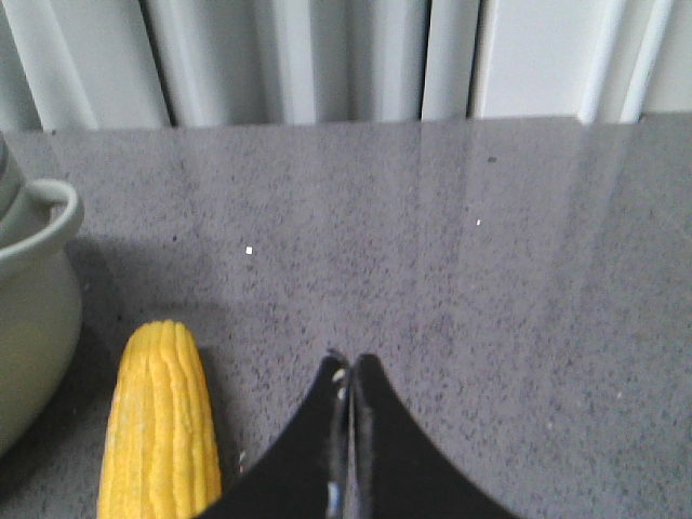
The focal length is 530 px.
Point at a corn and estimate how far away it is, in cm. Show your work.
Location: (159, 469)
Edges: (108, 420), (211, 420)
Size in pixels = 211 - 108 = 103 px
Physical size ≈ 4.7 cm
Depth = focal length × physical size / size in pixels = 530 × 4.7 / 103 = 24.2 cm
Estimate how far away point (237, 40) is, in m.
0.60
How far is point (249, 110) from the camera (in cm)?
64.8
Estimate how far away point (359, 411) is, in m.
0.09
